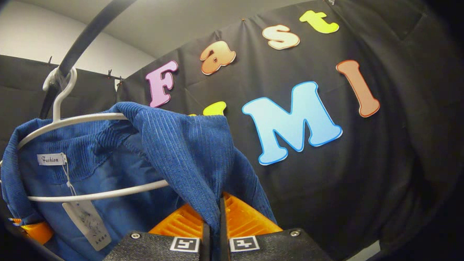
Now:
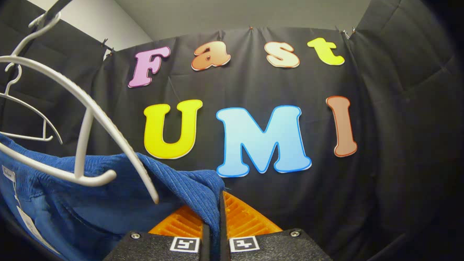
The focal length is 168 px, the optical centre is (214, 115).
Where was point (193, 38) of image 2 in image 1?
[193, 45]
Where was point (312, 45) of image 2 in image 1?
[304, 19]
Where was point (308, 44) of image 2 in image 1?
[301, 19]
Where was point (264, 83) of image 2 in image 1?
[275, 68]
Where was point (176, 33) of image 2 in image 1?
[176, 45]
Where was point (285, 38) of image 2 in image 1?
[277, 20]
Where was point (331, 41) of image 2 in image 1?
[320, 10]
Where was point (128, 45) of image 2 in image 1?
[134, 69]
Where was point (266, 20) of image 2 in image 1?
[254, 7]
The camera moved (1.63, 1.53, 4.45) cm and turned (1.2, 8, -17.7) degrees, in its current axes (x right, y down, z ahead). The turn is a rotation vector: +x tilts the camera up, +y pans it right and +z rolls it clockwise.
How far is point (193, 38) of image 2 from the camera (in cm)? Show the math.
Same point in image 1: (193, 45)
Lens distortion: too large to triangulate
Depth: about 102.2 cm
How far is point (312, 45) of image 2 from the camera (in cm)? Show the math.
Same point in image 1: (304, 19)
Lens distortion: too large to triangulate
Depth: about 80.0 cm
